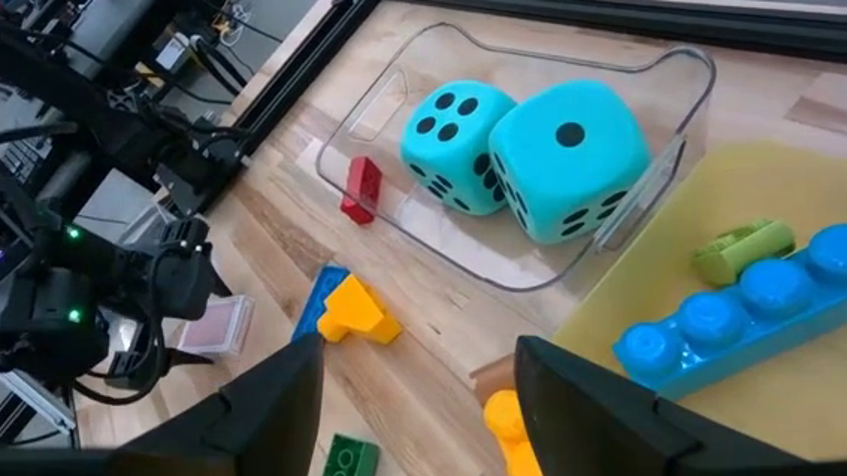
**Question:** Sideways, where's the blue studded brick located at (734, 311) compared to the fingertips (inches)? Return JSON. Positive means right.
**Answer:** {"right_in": 6.5}

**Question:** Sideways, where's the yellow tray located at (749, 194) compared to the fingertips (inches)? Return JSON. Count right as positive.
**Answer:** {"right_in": 8.3}

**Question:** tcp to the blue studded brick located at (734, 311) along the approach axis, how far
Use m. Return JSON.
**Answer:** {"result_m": 0.120}

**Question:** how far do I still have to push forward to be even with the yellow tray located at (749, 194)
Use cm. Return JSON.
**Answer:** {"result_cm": 18.8}

